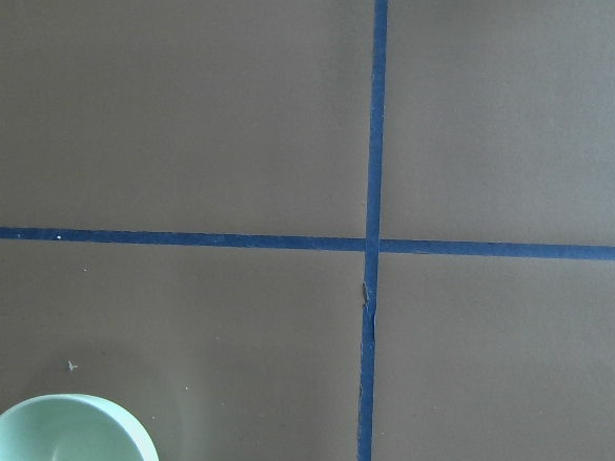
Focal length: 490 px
what is distance of the spot at <254, 28> to the camera
Report lengths in m. 0.393 m
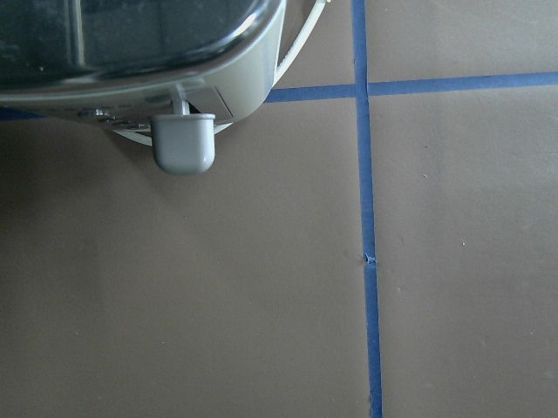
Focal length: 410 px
what is distance of the spot at <376, 367> to the camera
Report lengths in m. 0.337 m
